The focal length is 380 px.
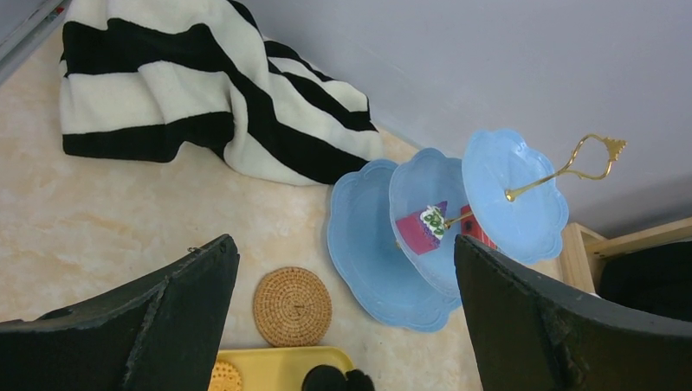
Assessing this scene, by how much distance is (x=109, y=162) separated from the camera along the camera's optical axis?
400mm

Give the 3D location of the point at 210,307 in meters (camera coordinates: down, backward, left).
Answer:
(0.036, -0.120, 0.044)

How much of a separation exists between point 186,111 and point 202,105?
0.060ft

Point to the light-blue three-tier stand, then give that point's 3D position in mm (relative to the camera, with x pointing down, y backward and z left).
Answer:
(417, 187), at (-11, -481, -92)

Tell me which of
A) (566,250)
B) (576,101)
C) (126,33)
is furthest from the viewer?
(566,250)

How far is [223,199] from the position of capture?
0.45m

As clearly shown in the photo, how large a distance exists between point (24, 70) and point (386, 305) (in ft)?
1.64

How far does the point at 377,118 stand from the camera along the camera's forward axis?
0.68m

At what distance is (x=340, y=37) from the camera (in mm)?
571

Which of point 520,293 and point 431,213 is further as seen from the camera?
point 431,213

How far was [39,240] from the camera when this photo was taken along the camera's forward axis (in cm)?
34.1

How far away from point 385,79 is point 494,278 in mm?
557

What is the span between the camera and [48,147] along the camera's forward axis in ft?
1.23

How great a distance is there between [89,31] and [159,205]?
0.19 m

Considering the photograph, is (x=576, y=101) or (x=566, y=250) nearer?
(x=576, y=101)

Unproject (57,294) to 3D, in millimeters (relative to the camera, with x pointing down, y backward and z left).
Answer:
(89, -333, 260)

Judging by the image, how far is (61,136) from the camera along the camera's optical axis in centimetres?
38.5

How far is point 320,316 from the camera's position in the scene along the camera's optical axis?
45.2cm
